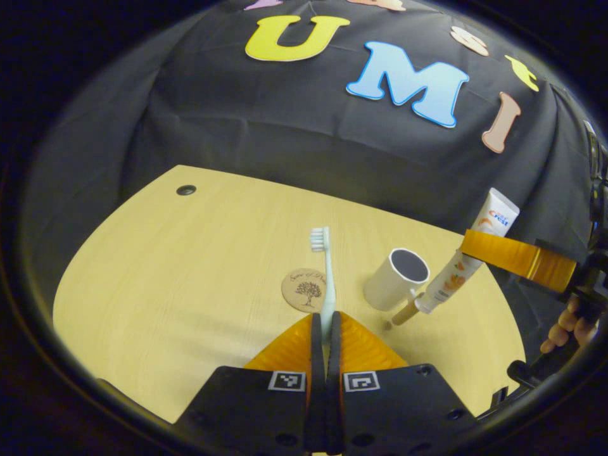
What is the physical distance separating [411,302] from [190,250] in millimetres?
432

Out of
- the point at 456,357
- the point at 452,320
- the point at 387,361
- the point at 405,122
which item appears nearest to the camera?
the point at 387,361

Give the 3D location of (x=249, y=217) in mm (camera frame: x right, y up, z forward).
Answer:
(-139, 31, 507)

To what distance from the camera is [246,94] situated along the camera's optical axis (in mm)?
565

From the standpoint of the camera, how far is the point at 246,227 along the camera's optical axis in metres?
0.47

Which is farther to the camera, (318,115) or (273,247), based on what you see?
(318,115)

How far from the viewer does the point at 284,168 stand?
72.6cm

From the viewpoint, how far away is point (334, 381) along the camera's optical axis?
0.198ft

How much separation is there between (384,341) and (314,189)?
0.63 meters

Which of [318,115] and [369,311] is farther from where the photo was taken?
[318,115]

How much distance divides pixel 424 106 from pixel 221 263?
80.6cm

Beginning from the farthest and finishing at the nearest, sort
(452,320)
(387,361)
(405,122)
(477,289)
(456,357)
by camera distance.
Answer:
1. (405,122)
2. (477,289)
3. (452,320)
4. (456,357)
5. (387,361)

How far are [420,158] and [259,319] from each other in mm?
745

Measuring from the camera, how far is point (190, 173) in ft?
2.11

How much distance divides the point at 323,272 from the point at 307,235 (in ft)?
0.41

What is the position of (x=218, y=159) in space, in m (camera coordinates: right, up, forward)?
(-0.350, 0.312, 0.730)

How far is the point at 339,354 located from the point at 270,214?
481 millimetres

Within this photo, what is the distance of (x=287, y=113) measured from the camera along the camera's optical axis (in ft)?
1.97

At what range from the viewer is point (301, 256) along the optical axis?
43.3 centimetres

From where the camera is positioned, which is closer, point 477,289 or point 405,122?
point 477,289

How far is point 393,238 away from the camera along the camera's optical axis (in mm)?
570

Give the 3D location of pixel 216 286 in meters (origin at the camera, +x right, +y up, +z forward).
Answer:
(-0.162, -0.118, 0.331)

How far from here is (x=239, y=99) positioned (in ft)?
1.90
